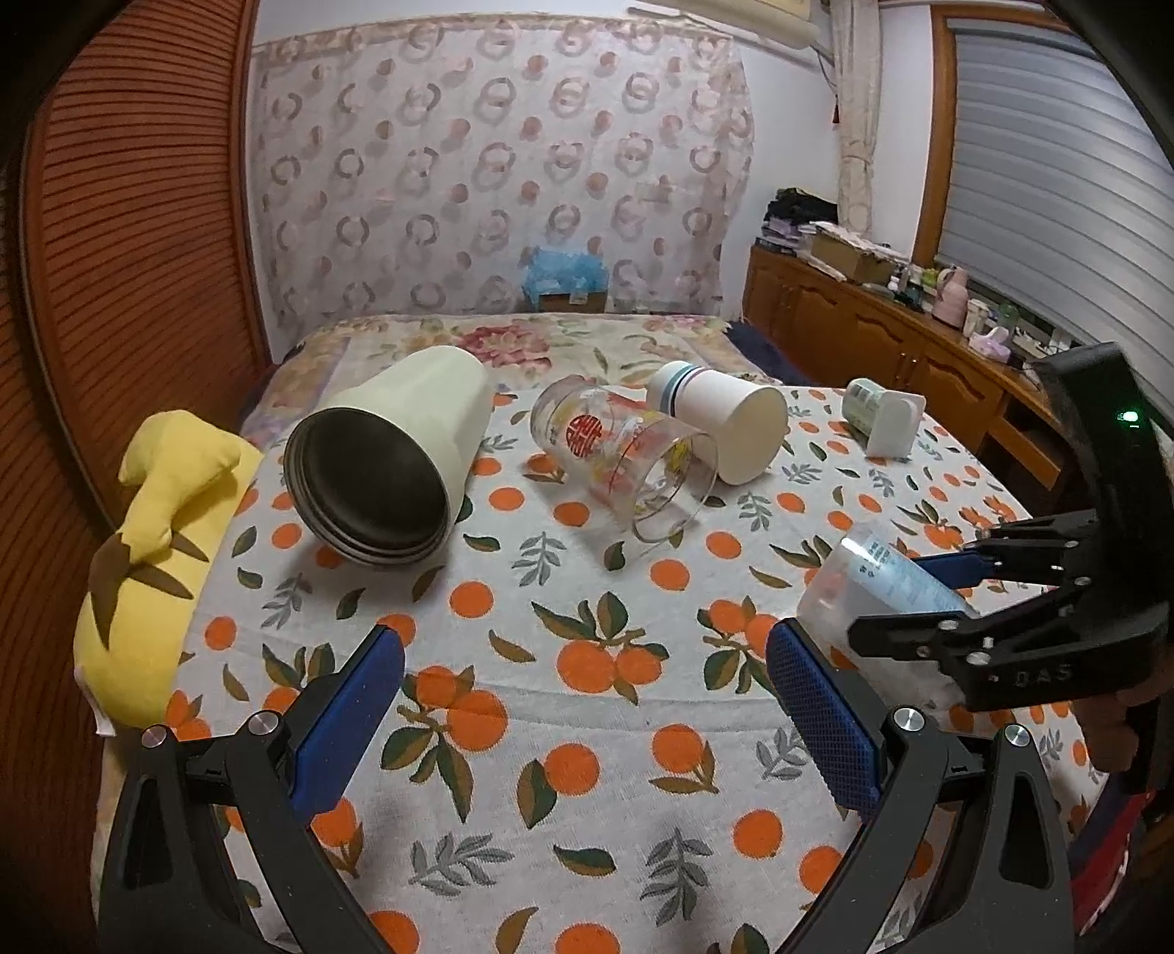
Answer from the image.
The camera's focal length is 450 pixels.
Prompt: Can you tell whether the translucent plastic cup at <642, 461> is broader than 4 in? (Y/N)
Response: N

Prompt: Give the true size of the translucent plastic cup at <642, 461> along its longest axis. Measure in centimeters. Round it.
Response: roughly 12 cm

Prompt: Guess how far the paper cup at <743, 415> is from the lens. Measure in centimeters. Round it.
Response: roughly 26 cm

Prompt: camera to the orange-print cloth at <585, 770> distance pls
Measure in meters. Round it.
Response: roughly 0.15 m

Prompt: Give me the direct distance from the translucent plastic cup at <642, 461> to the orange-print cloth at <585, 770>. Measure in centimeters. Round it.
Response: roughly 14 cm

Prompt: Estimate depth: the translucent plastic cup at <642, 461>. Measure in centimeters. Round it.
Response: roughly 21 cm

